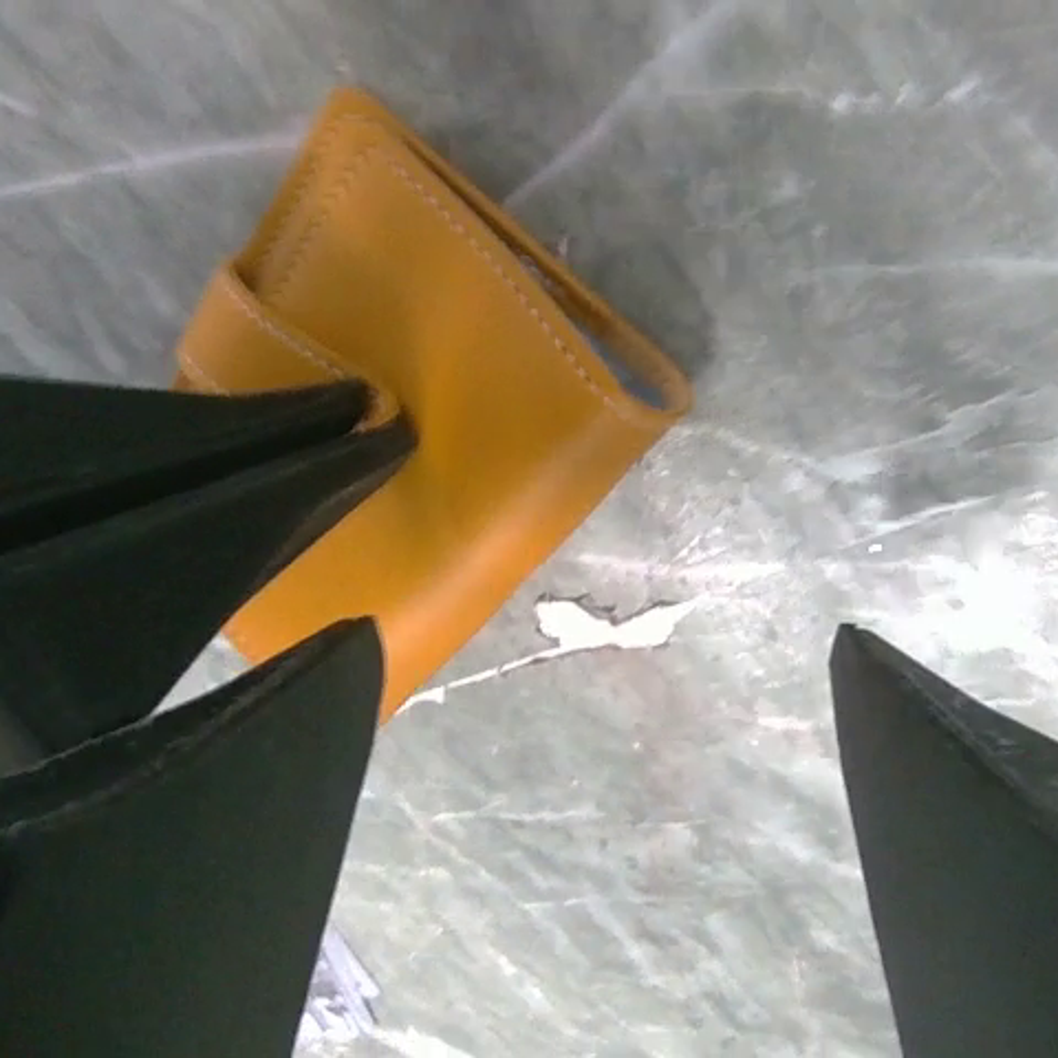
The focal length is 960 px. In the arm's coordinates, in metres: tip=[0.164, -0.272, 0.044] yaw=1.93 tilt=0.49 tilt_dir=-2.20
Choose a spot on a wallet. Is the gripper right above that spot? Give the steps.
Wallet: at (393, 287)
Going straight down, the gripper lands at: (665, 538)
Error right in the picture ≈ -0.045 m
Error up in the picture ≈ 0.048 m
Picture right, in the arm's axes = (cos(yaw), sin(yaw)) = (cos(1.93), sin(1.93)) = (-0.352, 0.936)
Picture up, in the arm's axes = (-sin(yaw), cos(yaw)) = (-0.936, -0.352)
Move = error right × picture right + error up × picture up = -0.045 × (-0.352, 0.936) + 0.048 × (-0.936, -0.352) = (-0.029, -0.059) m
Goal = tip + move = (0.164, -0.272) + (-0.029, -0.059) = (0.135, -0.331) m
Distance to move = √((-0.029)² + (-0.059)²) = 0.066 m
Lined up (within 0.02 m)? 0.066 ≥ 0.02, so no
